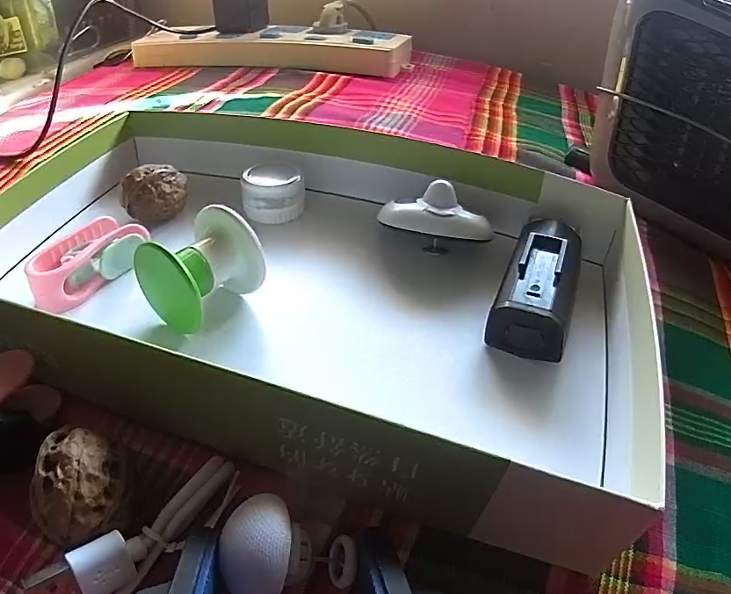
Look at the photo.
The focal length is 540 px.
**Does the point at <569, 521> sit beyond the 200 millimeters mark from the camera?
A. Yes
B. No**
B

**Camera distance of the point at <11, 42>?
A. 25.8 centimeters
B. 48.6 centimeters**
B

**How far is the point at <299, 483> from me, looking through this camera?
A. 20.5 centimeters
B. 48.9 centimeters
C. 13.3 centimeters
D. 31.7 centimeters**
C

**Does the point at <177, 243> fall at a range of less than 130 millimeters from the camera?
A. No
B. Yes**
A

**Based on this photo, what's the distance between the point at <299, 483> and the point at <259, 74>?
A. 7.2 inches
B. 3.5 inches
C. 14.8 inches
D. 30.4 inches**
C

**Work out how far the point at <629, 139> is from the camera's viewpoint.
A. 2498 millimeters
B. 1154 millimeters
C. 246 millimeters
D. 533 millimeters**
C

